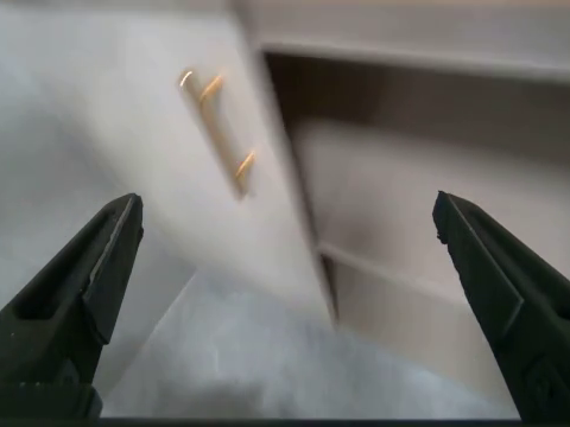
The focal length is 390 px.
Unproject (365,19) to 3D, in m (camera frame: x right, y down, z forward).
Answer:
(0.041, -0.100, 0.203)

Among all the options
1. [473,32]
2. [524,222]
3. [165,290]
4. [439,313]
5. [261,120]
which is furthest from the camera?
[165,290]

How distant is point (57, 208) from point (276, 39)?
50.0 cm

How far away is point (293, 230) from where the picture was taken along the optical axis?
1.382ft

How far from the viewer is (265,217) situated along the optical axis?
434 millimetres

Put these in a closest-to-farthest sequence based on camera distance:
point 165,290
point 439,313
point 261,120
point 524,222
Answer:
point 261,120 < point 524,222 < point 439,313 < point 165,290

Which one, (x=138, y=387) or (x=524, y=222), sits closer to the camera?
(x=524, y=222)

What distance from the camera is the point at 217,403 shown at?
32.83 inches

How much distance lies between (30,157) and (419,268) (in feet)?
1.772

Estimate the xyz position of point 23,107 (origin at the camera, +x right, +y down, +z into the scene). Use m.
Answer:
(-0.354, -0.144, 0.504)

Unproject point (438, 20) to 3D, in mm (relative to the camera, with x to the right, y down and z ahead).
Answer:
(71, -90, 185)

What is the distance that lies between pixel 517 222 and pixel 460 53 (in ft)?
1.060

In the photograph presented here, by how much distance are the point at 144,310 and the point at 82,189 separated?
411 millimetres

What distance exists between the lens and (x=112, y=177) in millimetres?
614

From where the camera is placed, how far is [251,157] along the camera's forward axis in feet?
1.129

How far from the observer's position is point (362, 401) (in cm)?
77.1

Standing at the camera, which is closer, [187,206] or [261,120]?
[261,120]

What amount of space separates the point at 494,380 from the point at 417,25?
0.583 meters

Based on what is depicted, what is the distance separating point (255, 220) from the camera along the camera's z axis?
17.88 inches

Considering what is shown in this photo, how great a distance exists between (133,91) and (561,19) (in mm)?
323

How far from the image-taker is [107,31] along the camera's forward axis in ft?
0.993

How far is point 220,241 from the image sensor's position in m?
0.591

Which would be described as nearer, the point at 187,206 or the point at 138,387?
the point at 187,206
